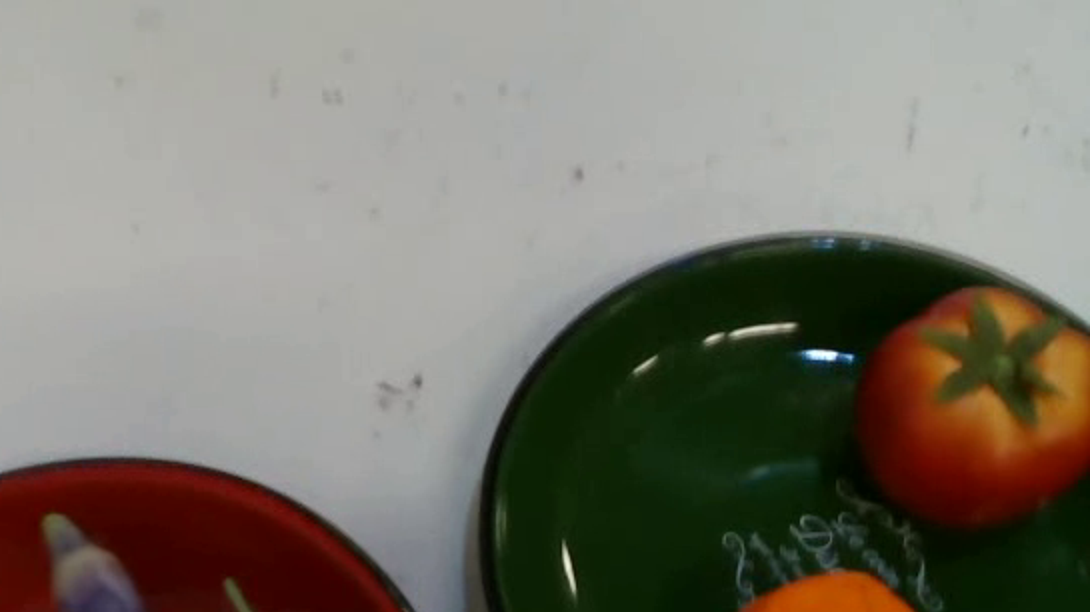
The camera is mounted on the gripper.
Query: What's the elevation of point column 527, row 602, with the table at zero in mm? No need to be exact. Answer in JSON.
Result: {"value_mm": 24}
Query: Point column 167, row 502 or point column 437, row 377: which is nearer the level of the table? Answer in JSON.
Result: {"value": "point column 437, row 377"}
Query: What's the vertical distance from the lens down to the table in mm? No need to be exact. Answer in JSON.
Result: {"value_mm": 378}
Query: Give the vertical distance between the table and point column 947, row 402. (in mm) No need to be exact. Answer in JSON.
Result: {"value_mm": 57}
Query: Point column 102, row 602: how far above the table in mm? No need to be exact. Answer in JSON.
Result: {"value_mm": 38}
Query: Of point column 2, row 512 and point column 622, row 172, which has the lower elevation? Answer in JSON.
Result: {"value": "point column 622, row 172"}
